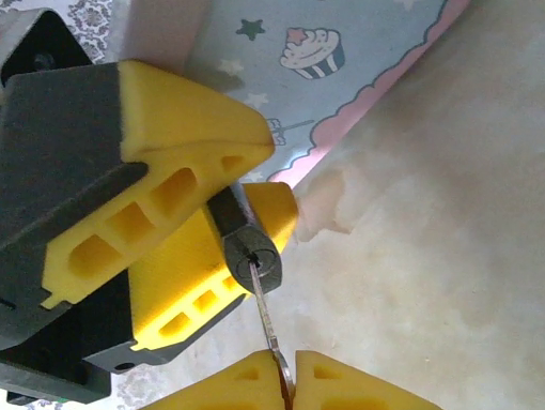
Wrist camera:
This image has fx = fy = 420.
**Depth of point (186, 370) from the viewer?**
Depth: 28.5 centimetres.

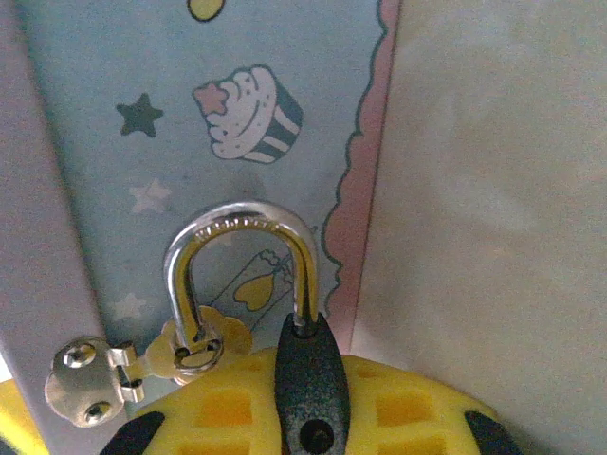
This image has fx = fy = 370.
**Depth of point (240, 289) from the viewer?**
Depth: 9.2 centimetres.

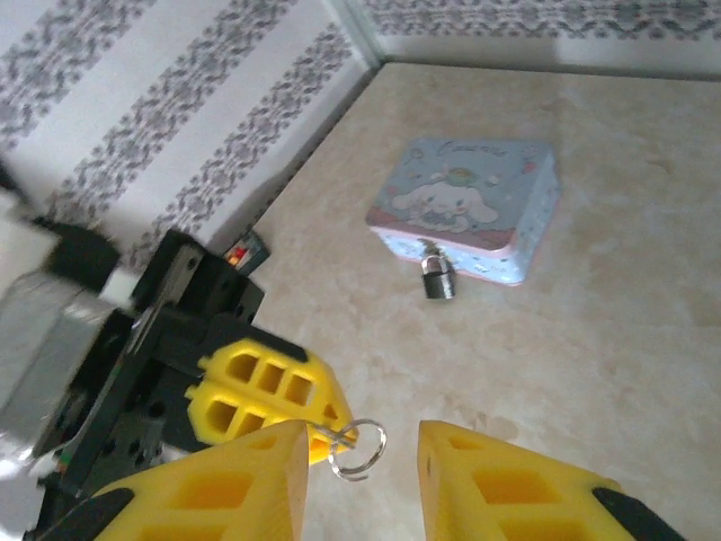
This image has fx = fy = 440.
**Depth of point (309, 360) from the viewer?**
Depth: 17.2 centimetres.

